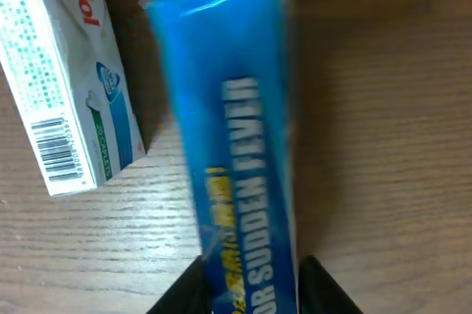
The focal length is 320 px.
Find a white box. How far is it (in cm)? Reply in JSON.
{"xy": [63, 86], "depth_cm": 12.1}
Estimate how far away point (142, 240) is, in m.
0.196
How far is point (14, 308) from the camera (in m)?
0.219
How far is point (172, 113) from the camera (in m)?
0.171
